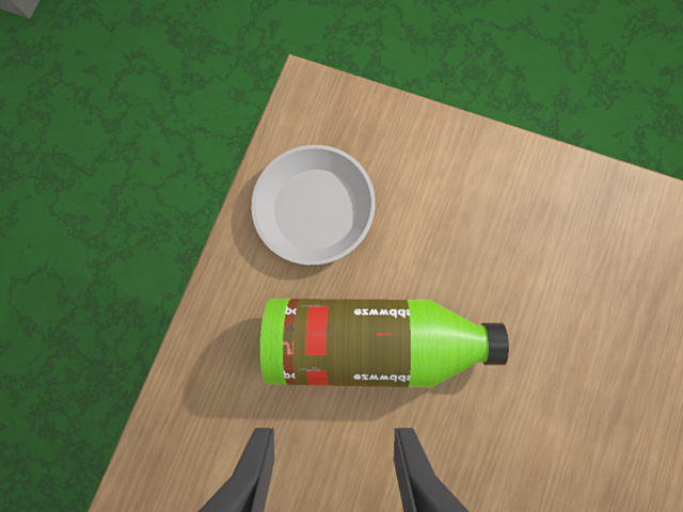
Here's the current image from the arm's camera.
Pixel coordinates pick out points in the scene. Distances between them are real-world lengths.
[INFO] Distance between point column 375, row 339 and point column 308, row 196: 14.1 cm
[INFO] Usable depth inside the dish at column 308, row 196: 1.6 cm
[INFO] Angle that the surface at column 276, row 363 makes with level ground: 28°
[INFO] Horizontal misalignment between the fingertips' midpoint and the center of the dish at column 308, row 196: 13.8 cm
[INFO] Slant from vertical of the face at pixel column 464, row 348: 60°
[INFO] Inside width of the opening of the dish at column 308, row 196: 9.3 cm
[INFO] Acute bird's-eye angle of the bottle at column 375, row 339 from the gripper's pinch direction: 1°
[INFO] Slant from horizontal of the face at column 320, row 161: 51°
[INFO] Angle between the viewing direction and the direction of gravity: 11°
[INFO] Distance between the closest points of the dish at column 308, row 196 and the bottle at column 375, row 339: 2.9 cm
